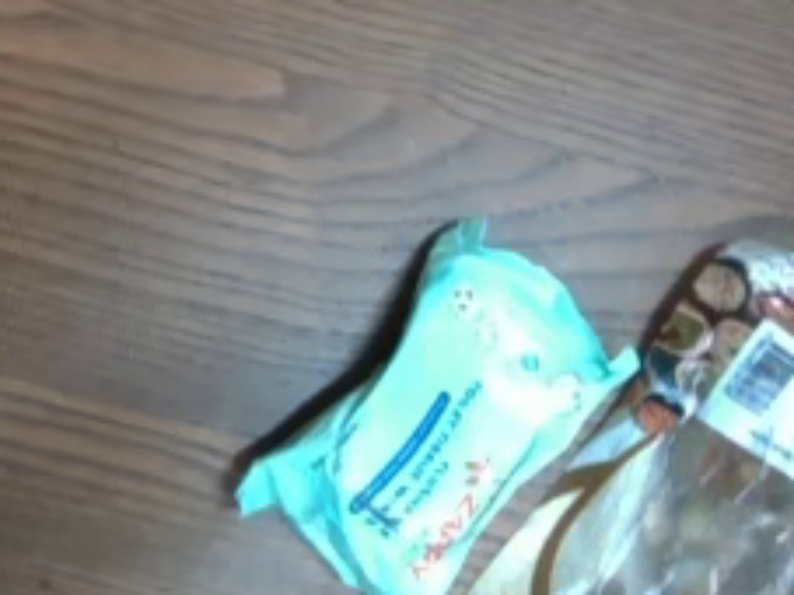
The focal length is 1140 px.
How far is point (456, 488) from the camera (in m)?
0.357
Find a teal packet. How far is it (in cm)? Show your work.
Pixel: (390, 481)
Edge pixels: (329, 557), (556, 281)
Span in pixels = sqrt((556 - 329)^2 + (557 - 281)^2) = 357 px
Real span: about 11.5 cm
Distance from the camera = focal length * real span / span in pixels = 1140 * 11.5 / 357 = 36.7 cm
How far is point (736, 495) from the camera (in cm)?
35.7
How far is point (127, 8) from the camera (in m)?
0.384
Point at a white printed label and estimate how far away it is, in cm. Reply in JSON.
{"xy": [785, 407], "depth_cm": 35.4}
